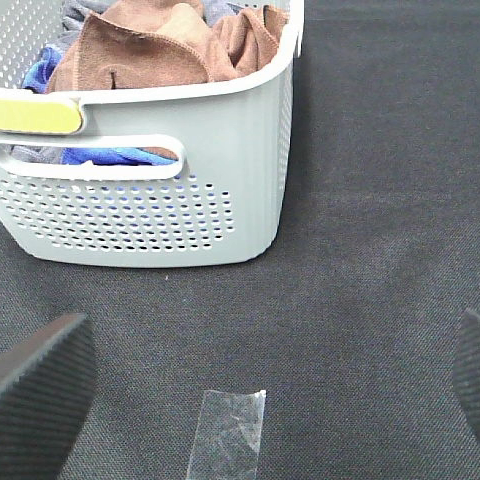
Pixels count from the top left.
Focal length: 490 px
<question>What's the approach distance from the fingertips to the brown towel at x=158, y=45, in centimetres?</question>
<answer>36.9 cm</answer>
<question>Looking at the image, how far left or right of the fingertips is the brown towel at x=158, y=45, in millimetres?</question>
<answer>left 99 mm</answer>
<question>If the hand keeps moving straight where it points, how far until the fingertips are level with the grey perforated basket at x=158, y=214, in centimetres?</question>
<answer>23.8 cm</answer>
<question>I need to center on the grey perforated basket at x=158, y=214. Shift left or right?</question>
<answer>left</answer>
